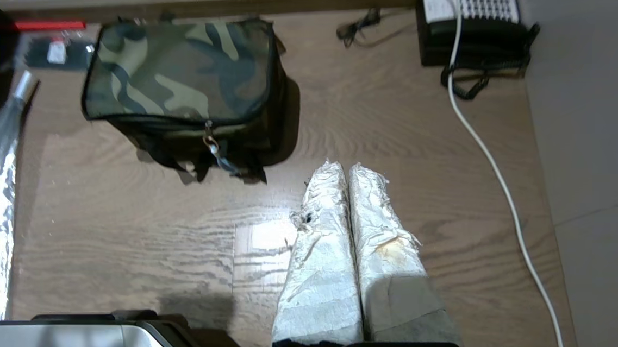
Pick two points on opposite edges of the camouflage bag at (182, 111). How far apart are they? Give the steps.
True size ≈ 26.9 cm
Endpoints: (181, 170), (186, 24)
Size in the image = √((186 − 181)² + (170 − 24)²) = 146 px
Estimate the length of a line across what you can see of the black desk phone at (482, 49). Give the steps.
True size ≈ 21.2 cm
Endpoints: (420, 49), (529, 49)
Size in the image = 529 − 420 = 109 px
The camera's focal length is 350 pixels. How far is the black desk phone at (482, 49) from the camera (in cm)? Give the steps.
Distance = focal length × true size ÷ size in the image = 350 × 21.2 ÷ 109 = 68.1 cm
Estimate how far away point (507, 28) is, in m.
0.670
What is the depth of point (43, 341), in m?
0.390
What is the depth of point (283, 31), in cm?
78.6
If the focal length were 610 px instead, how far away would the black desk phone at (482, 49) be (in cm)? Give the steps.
Distance = focal length × true size ÷ size in the image = 610 × 21.2 ÷ 109 = 118.6 cm
